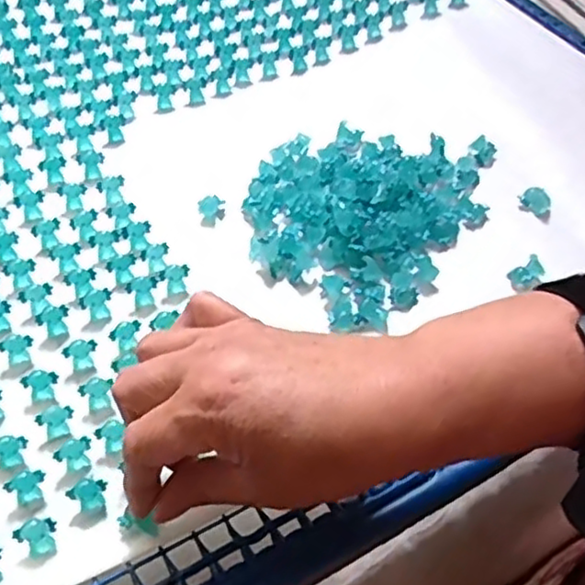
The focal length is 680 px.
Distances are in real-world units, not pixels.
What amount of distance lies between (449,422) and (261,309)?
0.18m

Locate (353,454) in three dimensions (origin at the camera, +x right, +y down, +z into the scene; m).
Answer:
(0.023, 0.061, 0.254)

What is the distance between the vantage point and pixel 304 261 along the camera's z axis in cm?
42.6

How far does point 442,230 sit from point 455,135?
0.353 ft

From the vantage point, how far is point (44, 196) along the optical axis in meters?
0.44

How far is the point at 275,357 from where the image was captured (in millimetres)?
265

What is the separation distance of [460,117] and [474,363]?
1.042ft

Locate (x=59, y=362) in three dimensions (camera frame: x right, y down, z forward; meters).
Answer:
(-0.129, 0.039, 0.368)

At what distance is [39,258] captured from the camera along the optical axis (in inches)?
15.98

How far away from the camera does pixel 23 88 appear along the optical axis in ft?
1.65

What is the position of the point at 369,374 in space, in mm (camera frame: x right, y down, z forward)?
(29, 32, 263)

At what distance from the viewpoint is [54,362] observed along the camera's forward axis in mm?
369

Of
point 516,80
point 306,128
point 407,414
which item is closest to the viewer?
point 407,414

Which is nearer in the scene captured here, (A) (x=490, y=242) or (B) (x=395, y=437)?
(B) (x=395, y=437)

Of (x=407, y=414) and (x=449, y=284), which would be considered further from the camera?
(x=449, y=284)

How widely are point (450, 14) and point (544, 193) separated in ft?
0.77

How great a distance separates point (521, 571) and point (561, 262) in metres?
0.19

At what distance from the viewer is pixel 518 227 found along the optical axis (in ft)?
1.50

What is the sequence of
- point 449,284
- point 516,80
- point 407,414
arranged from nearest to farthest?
1. point 407,414
2. point 449,284
3. point 516,80

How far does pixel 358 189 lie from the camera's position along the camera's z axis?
0.44m

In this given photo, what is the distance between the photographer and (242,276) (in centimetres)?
42.5

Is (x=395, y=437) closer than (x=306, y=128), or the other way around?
(x=395, y=437)

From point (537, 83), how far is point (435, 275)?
23.8 cm
